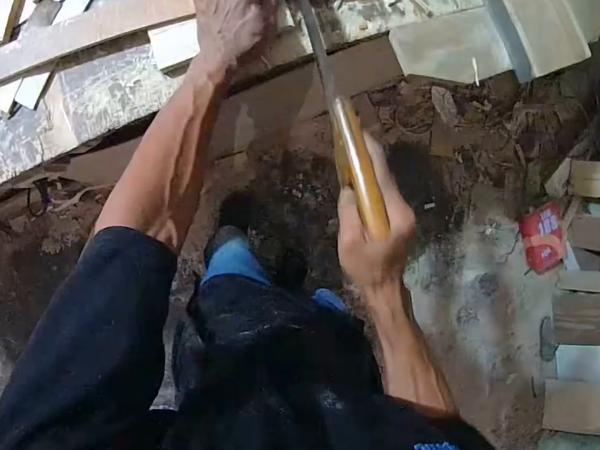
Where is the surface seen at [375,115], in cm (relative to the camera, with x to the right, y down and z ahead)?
(27.6, -38.4, 131.6)

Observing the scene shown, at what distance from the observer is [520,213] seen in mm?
1452

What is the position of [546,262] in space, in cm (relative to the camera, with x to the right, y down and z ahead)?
(109.1, 19.7, 144.1)

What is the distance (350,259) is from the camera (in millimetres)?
350

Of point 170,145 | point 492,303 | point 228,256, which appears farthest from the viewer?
point 492,303

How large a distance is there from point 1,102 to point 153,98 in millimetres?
244

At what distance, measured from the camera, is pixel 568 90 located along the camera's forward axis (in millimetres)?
1367

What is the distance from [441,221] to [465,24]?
1.039 meters

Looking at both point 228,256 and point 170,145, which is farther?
point 228,256

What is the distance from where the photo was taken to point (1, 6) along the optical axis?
36.1 cm

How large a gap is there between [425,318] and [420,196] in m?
0.495

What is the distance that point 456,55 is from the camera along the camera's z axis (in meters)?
0.456

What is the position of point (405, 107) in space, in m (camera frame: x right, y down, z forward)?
(0.395, -0.422, 1.330)

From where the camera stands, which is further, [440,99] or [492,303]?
[492,303]

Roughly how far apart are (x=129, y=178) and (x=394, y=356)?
0.990ft

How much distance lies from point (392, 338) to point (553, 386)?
205.2 cm

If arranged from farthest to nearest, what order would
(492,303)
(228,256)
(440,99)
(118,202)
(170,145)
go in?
(492,303), (440,99), (228,256), (170,145), (118,202)

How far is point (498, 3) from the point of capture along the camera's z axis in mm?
426

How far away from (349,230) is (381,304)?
0.080 m

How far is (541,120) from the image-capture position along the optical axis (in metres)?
1.386

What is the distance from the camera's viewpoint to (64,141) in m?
0.423

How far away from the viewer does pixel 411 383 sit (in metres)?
0.363
